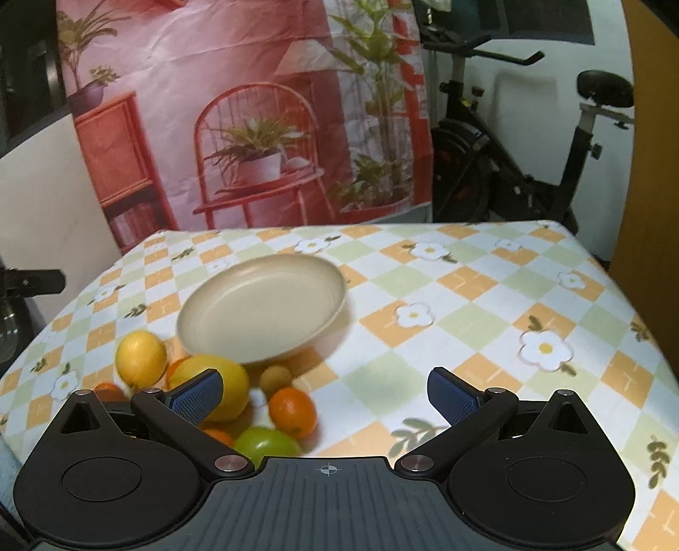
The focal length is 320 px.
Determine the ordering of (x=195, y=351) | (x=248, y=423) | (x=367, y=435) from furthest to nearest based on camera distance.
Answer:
(x=195, y=351), (x=248, y=423), (x=367, y=435)

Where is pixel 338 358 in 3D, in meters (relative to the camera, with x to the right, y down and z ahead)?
(0.012, 0.057, 0.289)

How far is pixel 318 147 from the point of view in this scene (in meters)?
1.002

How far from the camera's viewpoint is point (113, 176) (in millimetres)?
735

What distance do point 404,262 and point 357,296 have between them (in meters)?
0.091

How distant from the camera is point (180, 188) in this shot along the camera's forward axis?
862 millimetres

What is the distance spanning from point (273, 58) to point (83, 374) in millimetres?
975

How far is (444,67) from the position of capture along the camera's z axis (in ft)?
3.432

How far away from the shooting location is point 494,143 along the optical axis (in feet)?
3.249

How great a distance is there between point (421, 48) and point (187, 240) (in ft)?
3.683

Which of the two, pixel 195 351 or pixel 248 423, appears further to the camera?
pixel 195 351

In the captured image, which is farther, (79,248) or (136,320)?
(79,248)

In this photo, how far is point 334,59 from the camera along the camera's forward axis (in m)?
0.852

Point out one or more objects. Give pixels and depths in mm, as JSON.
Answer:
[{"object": "lemon", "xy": [141, 358], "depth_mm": 265}, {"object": "small brown fruit", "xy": [276, 378], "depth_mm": 252}, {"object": "checkered flower tablecloth", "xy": [467, 305], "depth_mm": 314}, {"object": "empty beige plate", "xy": [263, 310], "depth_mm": 362}, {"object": "larger yellow fruit", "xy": [235, 388], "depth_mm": 231}, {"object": "green fruit", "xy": [265, 445], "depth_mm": 180}]

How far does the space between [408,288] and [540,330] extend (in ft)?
0.518

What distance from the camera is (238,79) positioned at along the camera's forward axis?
77.1 centimetres

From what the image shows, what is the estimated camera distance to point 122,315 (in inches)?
16.39

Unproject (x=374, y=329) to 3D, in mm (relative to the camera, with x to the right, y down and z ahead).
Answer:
(50, 33, 312)
